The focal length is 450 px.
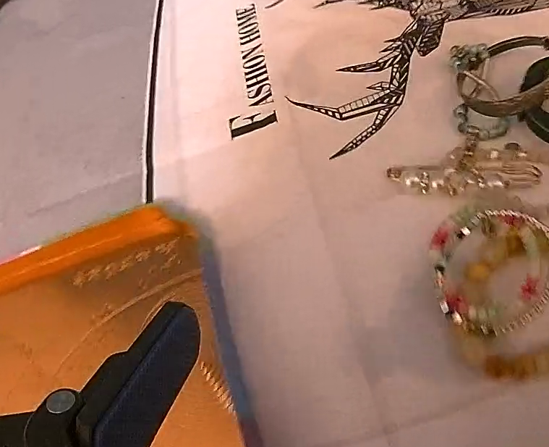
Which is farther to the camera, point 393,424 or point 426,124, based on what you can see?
point 426,124

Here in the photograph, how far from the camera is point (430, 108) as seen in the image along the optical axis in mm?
222

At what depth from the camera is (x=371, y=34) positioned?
0.852ft

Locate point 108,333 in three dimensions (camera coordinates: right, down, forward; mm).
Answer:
(-87, 56, 213)

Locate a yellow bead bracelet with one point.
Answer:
(513,292)

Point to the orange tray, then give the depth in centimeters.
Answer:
[49, 333], 22.4 centimeters

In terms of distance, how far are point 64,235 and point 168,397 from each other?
0.19m

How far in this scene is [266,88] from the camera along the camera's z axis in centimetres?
26.0

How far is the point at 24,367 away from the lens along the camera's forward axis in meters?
0.22

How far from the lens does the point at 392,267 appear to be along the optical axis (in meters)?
0.19

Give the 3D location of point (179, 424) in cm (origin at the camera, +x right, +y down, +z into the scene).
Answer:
(-4.6, 8.9, 18.2)

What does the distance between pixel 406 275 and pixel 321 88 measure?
4.79 inches

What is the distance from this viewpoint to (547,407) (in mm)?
143

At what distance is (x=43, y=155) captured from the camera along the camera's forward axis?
11.56 inches

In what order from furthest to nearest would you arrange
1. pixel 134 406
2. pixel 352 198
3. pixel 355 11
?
pixel 355 11 > pixel 352 198 > pixel 134 406

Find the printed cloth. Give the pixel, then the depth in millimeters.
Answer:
(328,130), 233 millimeters

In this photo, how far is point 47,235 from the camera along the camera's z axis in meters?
0.26

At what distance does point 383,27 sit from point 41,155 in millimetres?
257

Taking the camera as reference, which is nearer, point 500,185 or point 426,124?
point 500,185

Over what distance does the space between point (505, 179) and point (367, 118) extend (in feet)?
0.26
